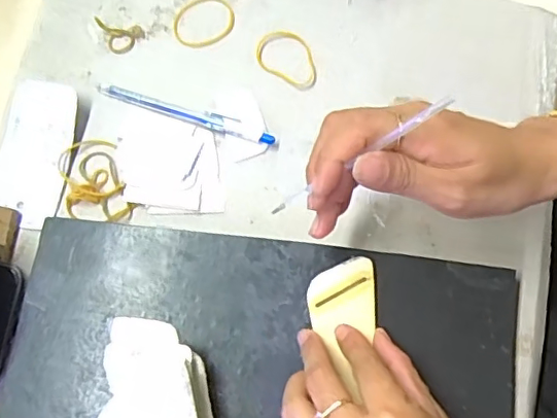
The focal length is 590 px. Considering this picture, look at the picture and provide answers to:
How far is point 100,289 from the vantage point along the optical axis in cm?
37.5

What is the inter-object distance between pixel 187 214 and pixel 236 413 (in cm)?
13.4

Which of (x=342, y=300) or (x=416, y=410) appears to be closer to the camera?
(x=416, y=410)

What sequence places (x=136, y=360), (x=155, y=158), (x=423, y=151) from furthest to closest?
(x=155, y=158) → (x=136, y=360) → (x=423, y=151)

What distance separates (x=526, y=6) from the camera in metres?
0.433

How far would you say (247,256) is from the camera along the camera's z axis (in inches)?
14.81

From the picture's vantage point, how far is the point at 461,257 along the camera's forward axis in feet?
1.301

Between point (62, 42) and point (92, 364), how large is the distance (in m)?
0.241

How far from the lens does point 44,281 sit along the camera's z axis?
14.78 inches

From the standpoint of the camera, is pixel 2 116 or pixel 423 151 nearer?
pixel 423 151

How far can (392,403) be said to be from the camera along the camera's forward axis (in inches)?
11.29

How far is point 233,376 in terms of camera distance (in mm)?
359

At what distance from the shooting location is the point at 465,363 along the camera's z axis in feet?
1.169

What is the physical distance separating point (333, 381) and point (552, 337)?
0.621 feet

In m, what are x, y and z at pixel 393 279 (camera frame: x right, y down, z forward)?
(0.073, 0.044, 0.371)

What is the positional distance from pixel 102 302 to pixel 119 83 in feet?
0.528

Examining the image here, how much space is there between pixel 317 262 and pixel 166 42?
203mm

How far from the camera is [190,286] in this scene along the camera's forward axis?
0.373 metres

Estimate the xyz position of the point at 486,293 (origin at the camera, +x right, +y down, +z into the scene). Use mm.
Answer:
(129, 53, 365)

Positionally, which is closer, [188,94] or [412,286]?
[412,286]

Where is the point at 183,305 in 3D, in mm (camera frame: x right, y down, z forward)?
(-60, 61, 370)

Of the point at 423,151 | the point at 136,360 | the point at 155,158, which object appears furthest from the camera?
the point at 155,158

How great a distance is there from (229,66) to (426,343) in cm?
23.7
